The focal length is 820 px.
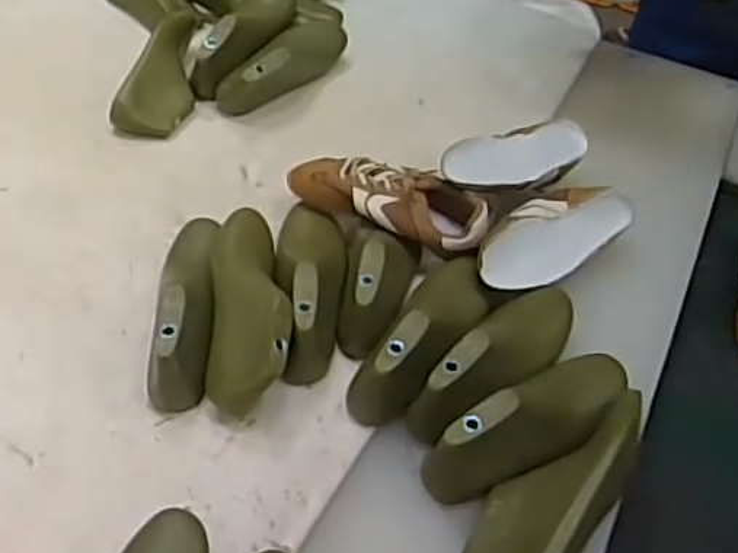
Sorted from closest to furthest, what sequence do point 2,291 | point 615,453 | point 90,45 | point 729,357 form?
point 615,453
point 2,291
point 729,357
point 90,45

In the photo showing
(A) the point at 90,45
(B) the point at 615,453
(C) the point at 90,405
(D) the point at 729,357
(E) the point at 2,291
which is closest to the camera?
(B) the point at 615,453

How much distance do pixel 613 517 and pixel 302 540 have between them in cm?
26.4

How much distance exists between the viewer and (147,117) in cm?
106.8

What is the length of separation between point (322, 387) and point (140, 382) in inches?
7.07

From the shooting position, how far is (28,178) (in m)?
0.987

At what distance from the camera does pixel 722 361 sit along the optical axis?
1.028m

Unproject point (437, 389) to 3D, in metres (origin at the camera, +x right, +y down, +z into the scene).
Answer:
(0.061, 0.100, 0.731)

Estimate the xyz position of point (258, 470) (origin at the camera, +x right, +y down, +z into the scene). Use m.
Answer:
(-0.100, 0.176, 0.741)

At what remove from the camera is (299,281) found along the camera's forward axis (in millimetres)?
803

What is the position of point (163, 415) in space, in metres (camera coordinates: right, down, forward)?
(-0.196, 0.132, 0.775)

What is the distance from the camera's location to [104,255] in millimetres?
918

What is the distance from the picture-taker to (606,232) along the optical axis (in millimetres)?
975

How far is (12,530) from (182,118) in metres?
0.599

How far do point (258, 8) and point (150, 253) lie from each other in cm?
48.3

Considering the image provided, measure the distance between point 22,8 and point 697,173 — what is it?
1.058 meters

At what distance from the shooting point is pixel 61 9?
130.1 centimetres

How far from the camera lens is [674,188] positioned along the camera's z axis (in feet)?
3.335

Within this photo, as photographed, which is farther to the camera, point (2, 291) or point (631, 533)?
point (2, 291)

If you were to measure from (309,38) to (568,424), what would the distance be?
2.423 feet

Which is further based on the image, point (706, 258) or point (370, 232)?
point (706, 258)

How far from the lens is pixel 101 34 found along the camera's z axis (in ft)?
4.128
